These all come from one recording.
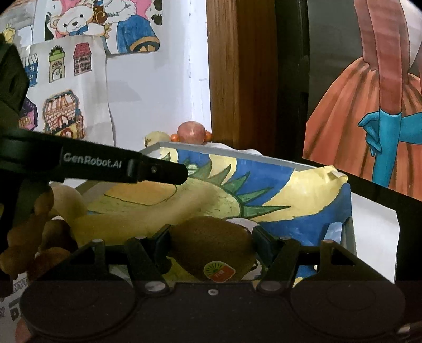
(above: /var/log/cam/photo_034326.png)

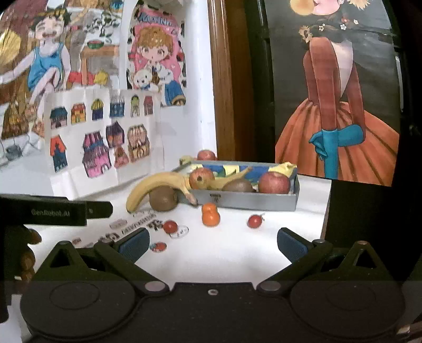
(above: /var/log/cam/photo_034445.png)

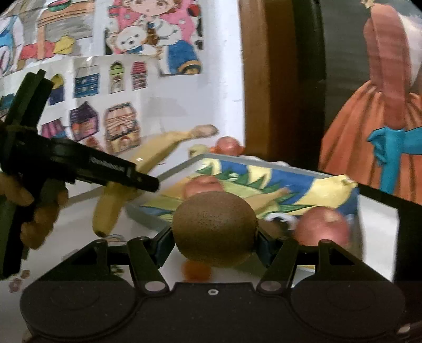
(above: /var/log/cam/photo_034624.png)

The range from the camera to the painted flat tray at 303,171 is 15 in.
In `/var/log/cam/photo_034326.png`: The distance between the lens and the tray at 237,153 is 13 in.
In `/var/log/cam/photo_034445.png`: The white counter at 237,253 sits 11 in from the camera.
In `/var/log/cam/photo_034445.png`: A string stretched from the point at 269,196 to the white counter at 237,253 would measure 5 in.
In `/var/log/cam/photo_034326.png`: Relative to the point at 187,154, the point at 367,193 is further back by 4 in.
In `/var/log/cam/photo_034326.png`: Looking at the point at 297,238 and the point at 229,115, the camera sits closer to the point at 297,238.
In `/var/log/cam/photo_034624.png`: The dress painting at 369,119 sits 17 in from the camera.
